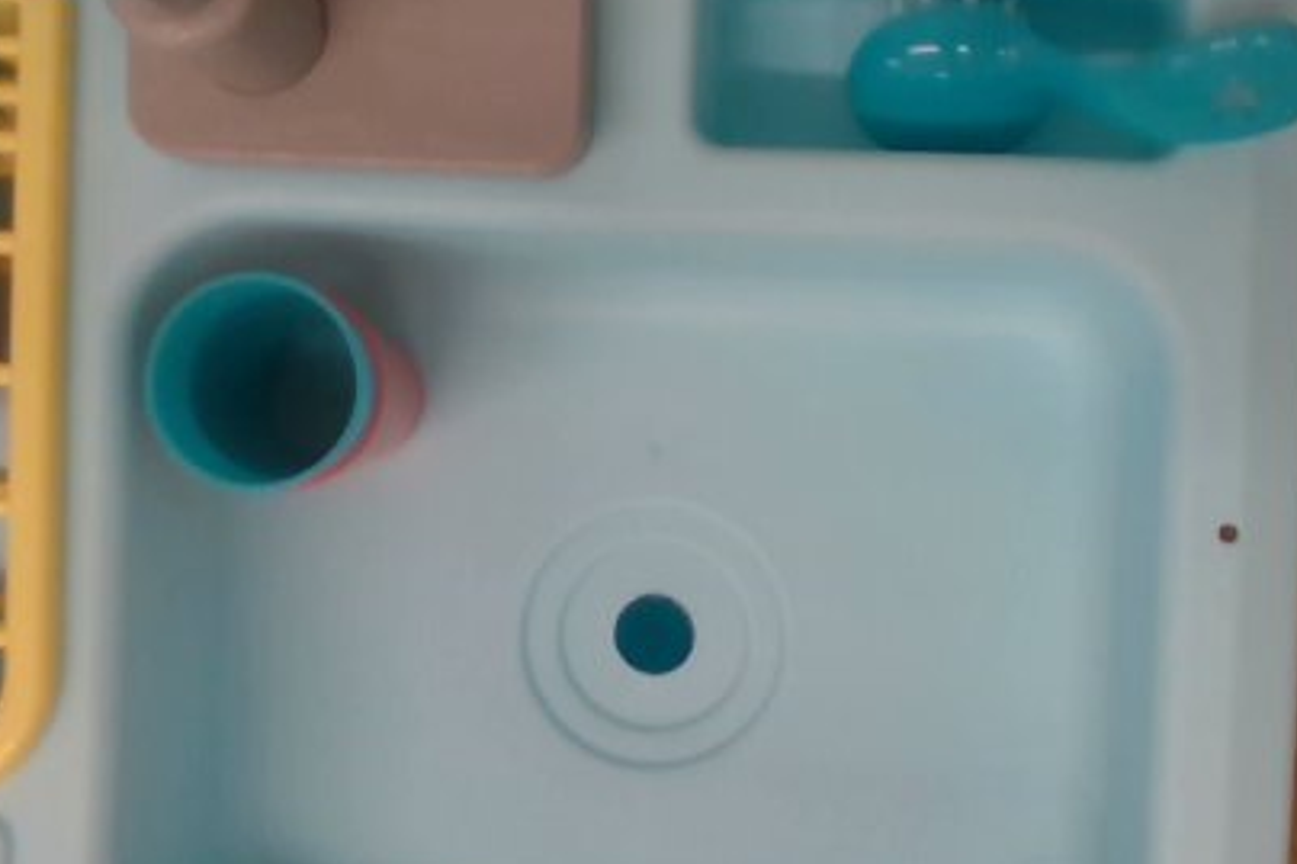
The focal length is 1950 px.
The real width of the round drain at column 653, row 608 is roughly 58 mm.
The estimated depth of the round drain at column 653, row 608 from the camera is 438 mm.
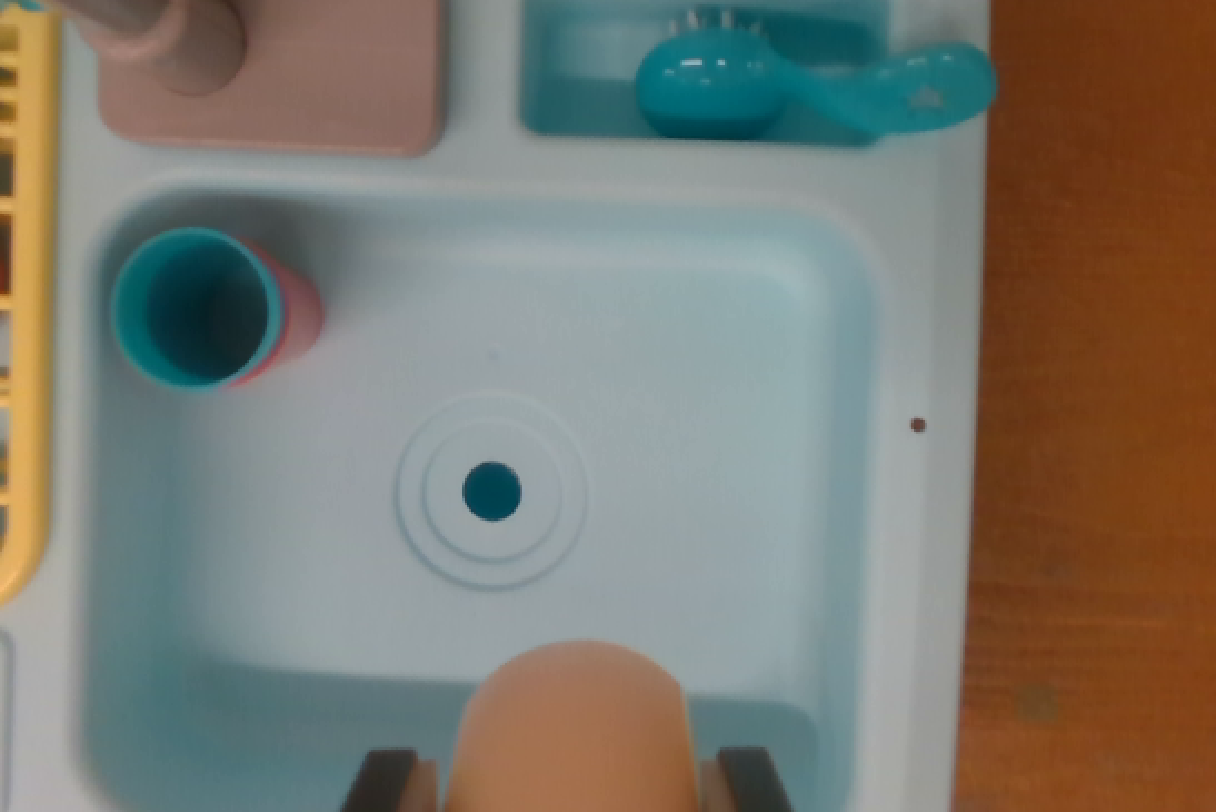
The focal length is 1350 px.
The estimated depth of the round drain at column 492, row 488 from the camera is 412 mm.
